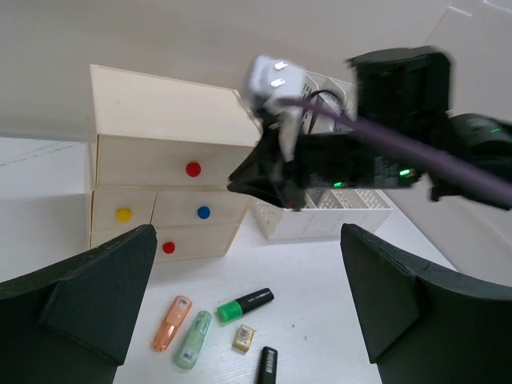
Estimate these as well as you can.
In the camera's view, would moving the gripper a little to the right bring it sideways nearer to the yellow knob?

no

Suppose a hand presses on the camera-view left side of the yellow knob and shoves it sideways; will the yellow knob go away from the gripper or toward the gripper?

toward the gripper

